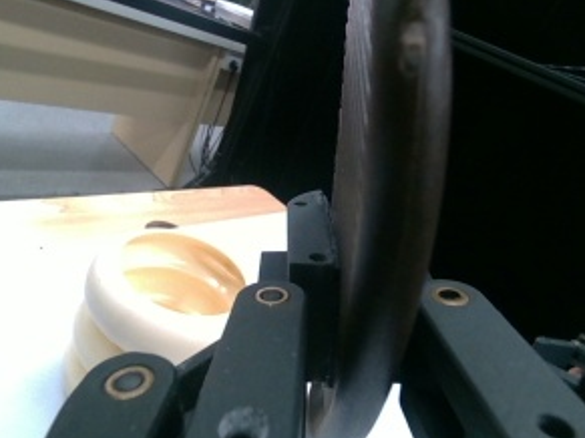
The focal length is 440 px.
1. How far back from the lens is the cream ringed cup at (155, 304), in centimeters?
22.3cm
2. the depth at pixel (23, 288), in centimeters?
32.3cm
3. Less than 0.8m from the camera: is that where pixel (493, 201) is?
No
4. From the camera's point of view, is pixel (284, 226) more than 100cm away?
No
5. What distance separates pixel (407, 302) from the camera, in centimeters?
6.5cm
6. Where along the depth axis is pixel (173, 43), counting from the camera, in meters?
1.630m
